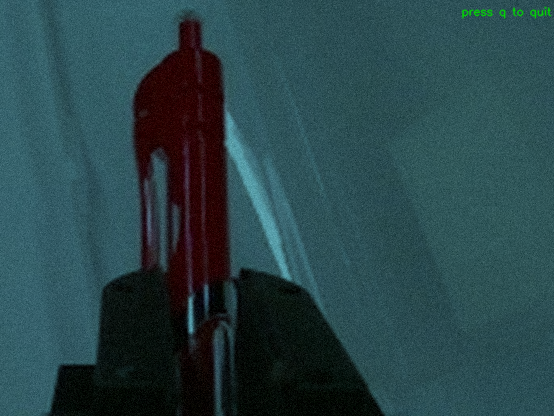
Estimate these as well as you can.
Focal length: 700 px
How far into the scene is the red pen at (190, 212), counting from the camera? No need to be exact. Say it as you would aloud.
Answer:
ten centimetres
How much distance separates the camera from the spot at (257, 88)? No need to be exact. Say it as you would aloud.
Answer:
twenty-five centimetres
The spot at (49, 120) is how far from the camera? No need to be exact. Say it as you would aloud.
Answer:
twenty-two centimetres
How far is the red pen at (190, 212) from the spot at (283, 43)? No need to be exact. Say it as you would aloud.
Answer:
seventeen centimetres
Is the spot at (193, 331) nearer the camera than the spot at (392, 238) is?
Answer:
yep
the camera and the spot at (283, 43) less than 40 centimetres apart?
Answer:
yep
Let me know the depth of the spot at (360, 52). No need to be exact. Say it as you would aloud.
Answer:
twenty-seven centimetres
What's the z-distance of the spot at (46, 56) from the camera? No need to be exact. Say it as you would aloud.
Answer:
twenty-three centimetres
